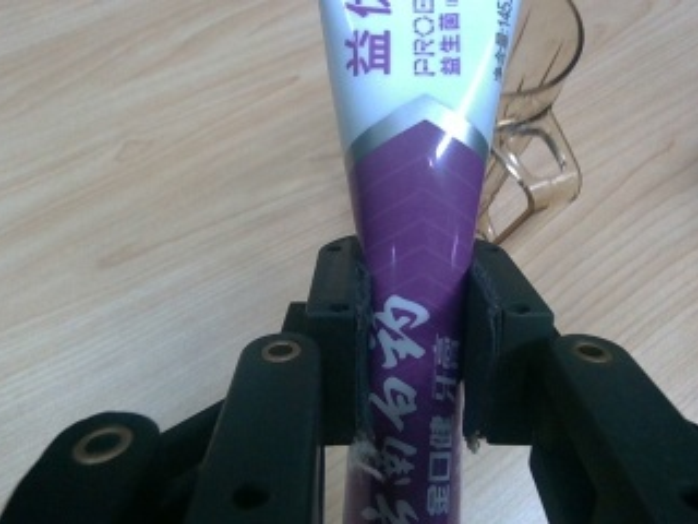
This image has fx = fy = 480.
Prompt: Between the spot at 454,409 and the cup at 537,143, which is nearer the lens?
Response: That would be the spot at 454,409.

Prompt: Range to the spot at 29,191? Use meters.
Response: The spot at 29,191 sits about 0.245 m away.

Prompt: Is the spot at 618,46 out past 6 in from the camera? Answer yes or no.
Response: yes

